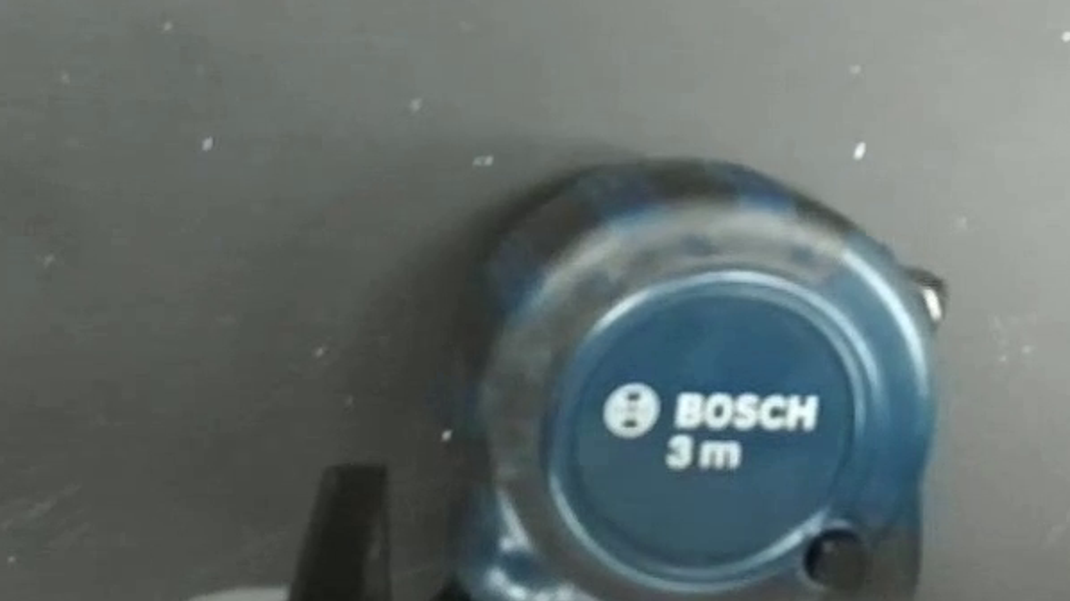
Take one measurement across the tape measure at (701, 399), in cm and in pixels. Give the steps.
Real span ~ 5.7 cm
Endpoints: (471, 382), (933, 417)
Span in pixels = sqrt((933 - 471)**2 + (417 - 382)**2) = 463 px
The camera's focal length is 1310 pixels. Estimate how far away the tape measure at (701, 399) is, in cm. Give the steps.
Depth = focal length * real span / span in pixels = 1310 * 5.7 / 463 = 16.1 cm
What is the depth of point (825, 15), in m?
0.184
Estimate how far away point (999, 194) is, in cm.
19.4
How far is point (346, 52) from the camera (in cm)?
17.7
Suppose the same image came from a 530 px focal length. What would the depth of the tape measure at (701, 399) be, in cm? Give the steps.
Depth = focal length * real span / span in pixels = 530 * 5.7 / 463 = 6.5 cm
